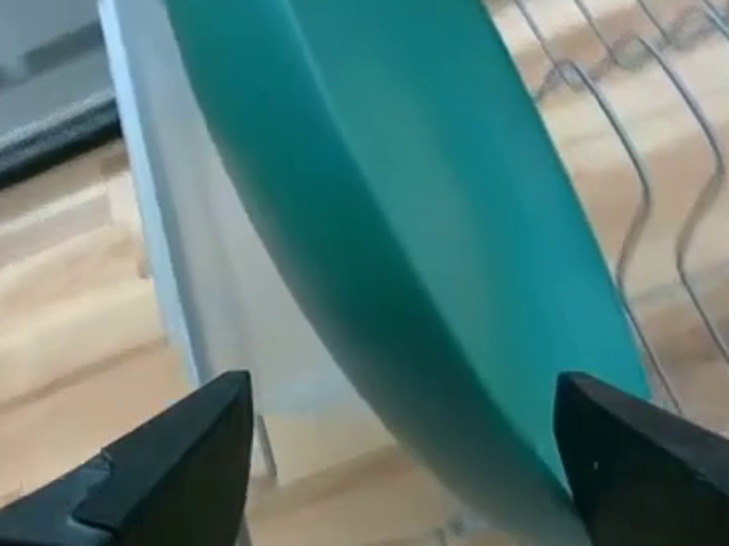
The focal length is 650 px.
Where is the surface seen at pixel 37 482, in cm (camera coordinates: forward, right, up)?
(32.2, -16.7, -10.7)

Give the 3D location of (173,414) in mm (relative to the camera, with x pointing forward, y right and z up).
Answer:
(84, -25, -19)

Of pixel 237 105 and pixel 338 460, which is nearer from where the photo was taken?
pixel 237 105

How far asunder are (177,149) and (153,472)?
6.15 inches

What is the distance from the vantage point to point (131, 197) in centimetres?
37.1

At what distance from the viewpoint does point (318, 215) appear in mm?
83

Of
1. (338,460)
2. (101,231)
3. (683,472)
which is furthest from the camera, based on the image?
(101,231)

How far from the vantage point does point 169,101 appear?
0.704 ft

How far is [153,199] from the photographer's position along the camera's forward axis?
193mm

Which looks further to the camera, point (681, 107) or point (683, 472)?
point (681, 107)

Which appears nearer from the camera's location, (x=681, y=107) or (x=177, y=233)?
(x=177, y=233)

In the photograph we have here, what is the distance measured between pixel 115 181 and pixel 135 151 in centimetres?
19.2

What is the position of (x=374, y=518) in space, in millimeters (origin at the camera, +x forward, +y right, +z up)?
(286, 4, -109)

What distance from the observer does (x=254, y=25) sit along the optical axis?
8.2cm

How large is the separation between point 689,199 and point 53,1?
186.4 centimetres

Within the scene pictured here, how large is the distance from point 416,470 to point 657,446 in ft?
0.731

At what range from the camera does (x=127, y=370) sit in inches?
13.18

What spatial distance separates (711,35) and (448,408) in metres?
0.328

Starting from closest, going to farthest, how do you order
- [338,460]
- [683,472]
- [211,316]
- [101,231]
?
[683,472] → [211,316] → [338,460] → [101,231]

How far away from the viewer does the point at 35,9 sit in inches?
68.20

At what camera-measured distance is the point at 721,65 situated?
0.330 m

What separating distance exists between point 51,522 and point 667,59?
1.181ft

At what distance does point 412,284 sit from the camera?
8.4 cm
